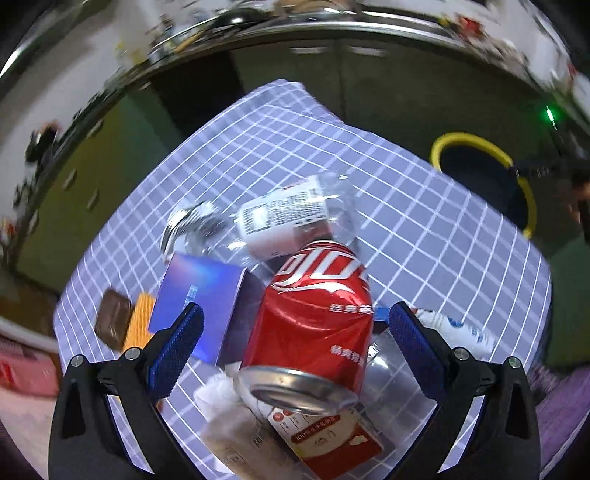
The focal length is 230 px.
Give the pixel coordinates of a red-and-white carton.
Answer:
(325, 439)

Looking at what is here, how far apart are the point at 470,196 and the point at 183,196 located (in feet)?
1.310

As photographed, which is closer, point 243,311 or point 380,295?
point 243,311

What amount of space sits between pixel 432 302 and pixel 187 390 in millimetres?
266

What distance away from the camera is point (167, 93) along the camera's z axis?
88.6 cm

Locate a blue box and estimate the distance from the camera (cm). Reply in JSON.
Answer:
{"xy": [199, 291], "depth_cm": 17.1}

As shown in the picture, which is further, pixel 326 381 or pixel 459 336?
pixel 459 336

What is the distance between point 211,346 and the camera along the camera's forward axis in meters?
0.152

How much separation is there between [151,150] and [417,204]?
1640 millimetres

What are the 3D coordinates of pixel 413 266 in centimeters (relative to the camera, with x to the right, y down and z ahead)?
(12.0, 2.2, 20.1)

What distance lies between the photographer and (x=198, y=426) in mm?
165

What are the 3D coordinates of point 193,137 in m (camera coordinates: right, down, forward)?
(-0.167, -0.179, 0.327)

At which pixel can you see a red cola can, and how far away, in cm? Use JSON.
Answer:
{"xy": [313, 325], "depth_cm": 11.0}

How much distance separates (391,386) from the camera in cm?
15.7

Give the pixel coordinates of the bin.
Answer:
(483, 147)

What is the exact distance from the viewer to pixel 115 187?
1090 mm

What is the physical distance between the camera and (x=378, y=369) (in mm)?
167

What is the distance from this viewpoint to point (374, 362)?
0.172m

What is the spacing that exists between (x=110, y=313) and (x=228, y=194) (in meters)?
0.231

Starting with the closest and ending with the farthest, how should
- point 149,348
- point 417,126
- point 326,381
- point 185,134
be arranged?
point 149,348, point 326,381, point 417,126, point 185,134

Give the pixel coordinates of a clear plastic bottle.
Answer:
[284, 218]

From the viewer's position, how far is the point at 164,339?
0.243 feet

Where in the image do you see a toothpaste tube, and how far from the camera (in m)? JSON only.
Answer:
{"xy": [457, 332], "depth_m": 0.162}
